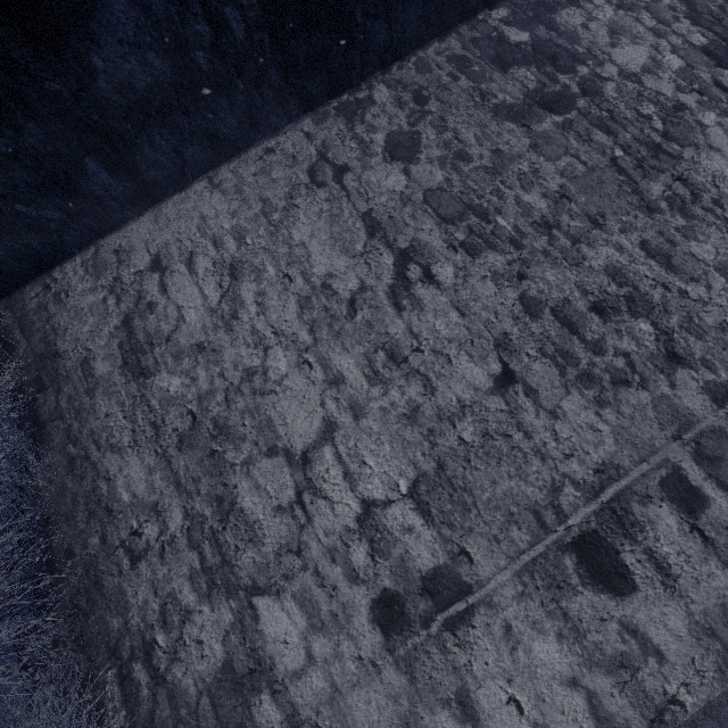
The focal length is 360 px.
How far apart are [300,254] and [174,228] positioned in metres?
0.94

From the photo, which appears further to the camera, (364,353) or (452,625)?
(364,353)

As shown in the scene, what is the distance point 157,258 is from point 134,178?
513mm

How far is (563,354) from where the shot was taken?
188 centimetres

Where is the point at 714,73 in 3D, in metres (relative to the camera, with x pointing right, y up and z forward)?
(2.15, 1.78, 2.23)

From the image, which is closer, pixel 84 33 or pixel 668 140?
pixel 84 33

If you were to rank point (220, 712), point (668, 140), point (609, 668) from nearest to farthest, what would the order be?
1. point (609, 668)
2. point (220, 712)
3. point (668, 140)

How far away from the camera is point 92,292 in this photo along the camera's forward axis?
241 cm

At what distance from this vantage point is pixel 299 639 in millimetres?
1683

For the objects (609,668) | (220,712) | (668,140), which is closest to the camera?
(609,668)

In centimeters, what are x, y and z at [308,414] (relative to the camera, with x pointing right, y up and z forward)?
(-30, -27, 198)

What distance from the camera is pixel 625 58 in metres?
2.35

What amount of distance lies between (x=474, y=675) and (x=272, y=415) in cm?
150

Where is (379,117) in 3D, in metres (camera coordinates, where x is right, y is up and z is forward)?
(0.11, 1.69, 2.49)

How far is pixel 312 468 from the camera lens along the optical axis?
189cm

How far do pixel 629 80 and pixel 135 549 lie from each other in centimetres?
400

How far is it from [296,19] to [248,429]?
7.75 ft

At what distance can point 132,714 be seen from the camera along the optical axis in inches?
66.6

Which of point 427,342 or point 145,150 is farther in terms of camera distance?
point 145,150

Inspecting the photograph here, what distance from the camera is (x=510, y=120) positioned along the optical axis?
2340mm

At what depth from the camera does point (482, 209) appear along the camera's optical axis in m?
2.18

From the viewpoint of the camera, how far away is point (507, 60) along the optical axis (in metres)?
2.48

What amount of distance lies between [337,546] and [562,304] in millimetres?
1712
